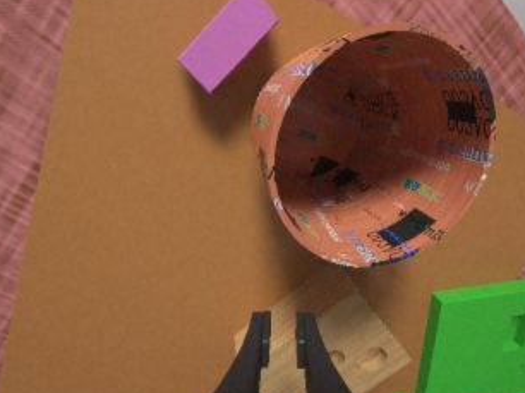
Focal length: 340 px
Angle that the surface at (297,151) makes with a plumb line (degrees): 90
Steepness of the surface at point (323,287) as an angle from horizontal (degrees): 90
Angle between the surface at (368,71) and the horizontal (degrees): 85
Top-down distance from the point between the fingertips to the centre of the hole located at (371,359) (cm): 13.5
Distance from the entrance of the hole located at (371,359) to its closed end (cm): 0.9
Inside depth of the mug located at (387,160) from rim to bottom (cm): 10.7
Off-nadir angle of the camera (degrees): 19
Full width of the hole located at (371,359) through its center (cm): 2.4
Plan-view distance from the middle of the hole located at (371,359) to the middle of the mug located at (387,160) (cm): 17.4
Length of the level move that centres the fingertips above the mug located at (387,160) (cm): 7.3
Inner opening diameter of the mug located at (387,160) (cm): 8.1
